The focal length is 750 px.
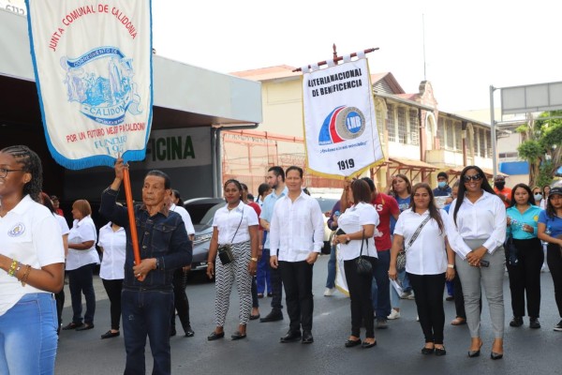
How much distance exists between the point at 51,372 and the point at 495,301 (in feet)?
15.4

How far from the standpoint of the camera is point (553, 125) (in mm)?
47719

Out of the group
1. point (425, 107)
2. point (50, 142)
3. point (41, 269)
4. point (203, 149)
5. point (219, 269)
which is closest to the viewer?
point (41, 269)

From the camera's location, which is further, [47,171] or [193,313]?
[47,171]

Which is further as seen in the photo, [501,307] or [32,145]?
[32,145]

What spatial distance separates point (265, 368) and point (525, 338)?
3018 millimetres

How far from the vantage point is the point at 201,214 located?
15.9 metres

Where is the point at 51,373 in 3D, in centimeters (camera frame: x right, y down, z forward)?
(-125, 101, 407)

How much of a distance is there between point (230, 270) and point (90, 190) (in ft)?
51.8

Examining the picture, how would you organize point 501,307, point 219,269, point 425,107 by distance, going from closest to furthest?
point 501,307, point 219,269, point 425,107

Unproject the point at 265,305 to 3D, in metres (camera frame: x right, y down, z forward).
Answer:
(-0.24, 1.83, 11.62)

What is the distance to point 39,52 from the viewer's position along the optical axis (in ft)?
18.5

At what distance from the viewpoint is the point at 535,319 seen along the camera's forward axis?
29.4ft

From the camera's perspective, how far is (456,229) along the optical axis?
7.52 metres

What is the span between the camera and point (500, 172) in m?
60.1

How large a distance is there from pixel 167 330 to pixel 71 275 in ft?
16.0

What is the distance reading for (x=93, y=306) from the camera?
1003 cm

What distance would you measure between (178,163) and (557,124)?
108 feet

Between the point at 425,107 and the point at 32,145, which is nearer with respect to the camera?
the point at 32,145

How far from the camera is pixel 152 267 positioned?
17.5 feet

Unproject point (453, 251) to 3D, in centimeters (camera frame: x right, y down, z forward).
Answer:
(175, 65, 759)

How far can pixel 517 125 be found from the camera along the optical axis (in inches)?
2261

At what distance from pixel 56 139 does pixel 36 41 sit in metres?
0.76
